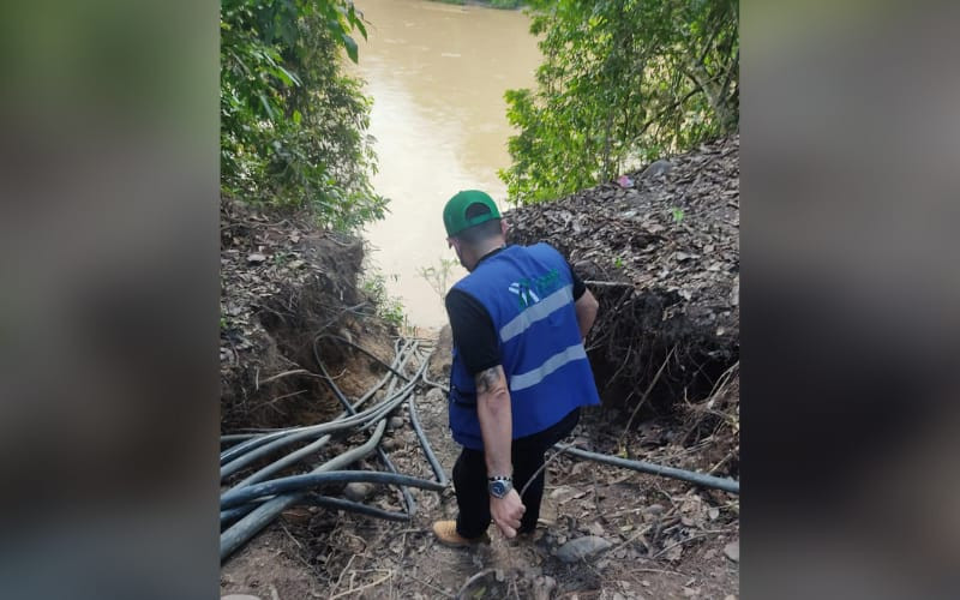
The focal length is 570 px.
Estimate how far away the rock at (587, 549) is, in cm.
225.2
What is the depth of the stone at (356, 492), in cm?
281.6
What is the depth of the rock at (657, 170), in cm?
517.6
